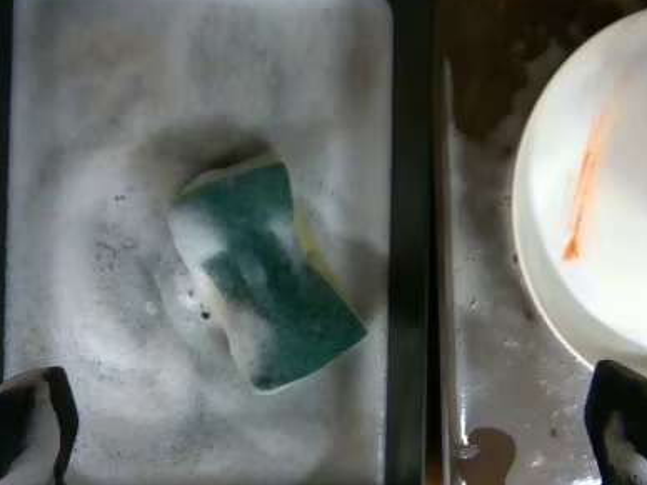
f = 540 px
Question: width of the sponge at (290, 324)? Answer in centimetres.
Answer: 4.8 cm

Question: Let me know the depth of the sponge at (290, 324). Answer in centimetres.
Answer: 22.1 cm

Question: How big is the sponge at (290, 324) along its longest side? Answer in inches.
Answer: 3.6 in

